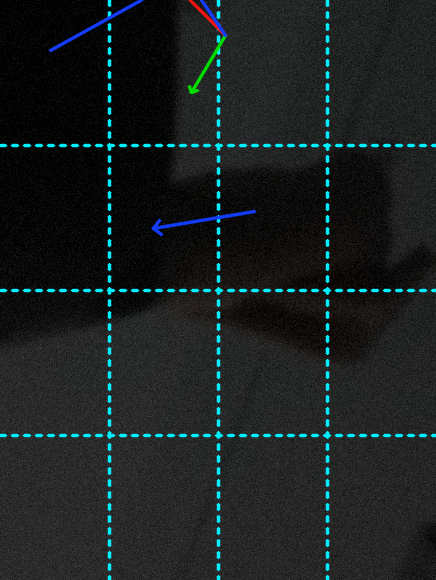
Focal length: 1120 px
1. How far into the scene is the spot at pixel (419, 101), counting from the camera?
The spot at pixel (419, 101) sits about 1.10 m away.
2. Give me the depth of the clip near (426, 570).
Somewhere near 0.53 m.
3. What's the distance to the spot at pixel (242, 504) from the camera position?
Its depth is about 1.22 m.
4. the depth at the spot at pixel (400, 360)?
The camera is 1.19 m from the spot at pixel (400, 360).
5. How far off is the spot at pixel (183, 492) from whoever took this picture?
About 1.25 m.
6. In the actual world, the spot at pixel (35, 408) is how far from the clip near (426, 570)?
My estimate is 0.84 m.
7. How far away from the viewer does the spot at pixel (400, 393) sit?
Estimated at 1.20 m.
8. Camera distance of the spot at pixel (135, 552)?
1.34 m.
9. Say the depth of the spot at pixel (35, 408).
1.31 m from the camera.
